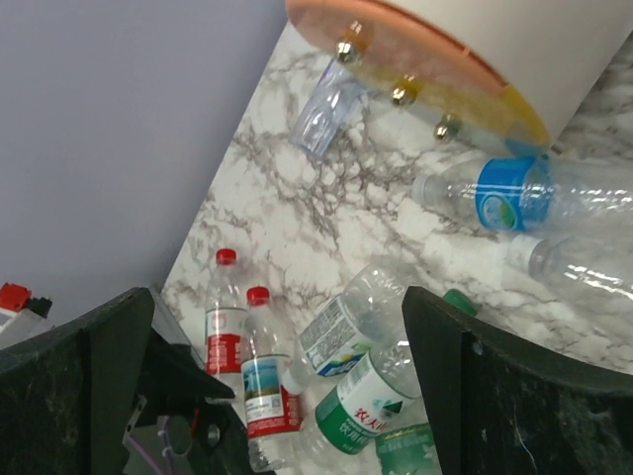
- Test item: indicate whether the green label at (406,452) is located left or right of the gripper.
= right
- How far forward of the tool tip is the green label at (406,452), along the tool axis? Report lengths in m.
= 0.010
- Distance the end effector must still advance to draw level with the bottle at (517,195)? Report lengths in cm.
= 16.7
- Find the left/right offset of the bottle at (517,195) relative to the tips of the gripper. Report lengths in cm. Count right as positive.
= +19.1
